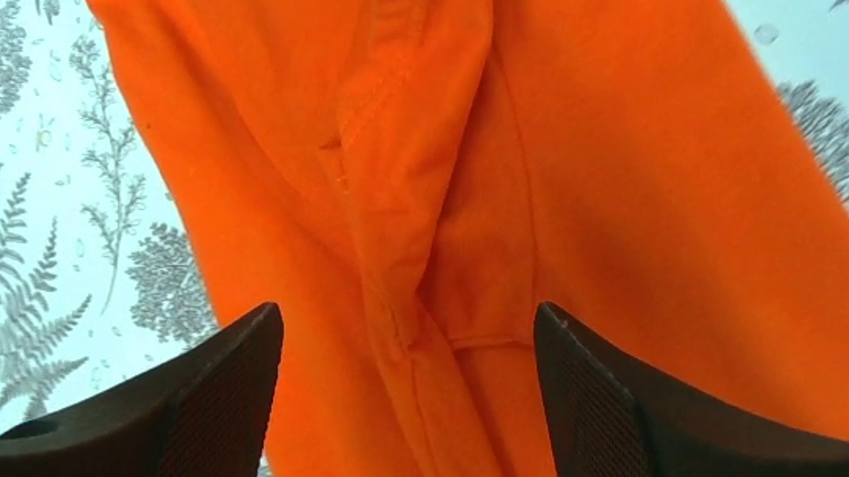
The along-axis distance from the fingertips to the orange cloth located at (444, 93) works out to 3.2 in.
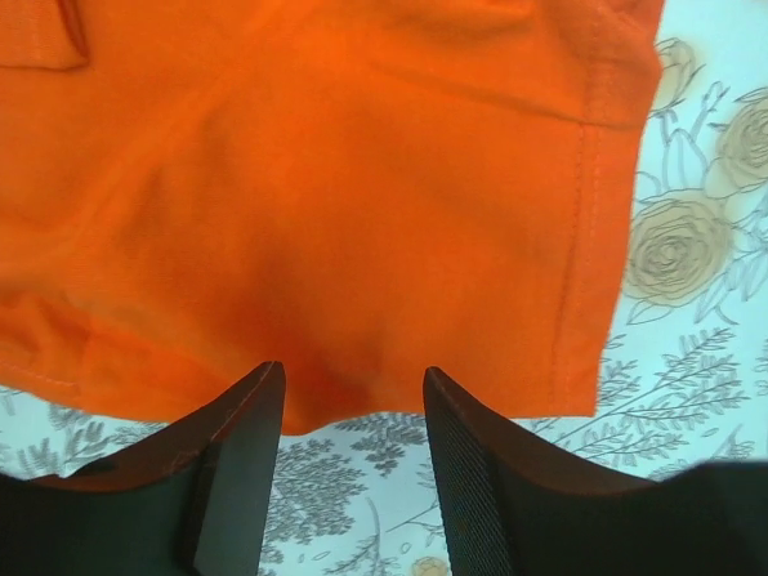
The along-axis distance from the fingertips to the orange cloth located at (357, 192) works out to 2.1 in.
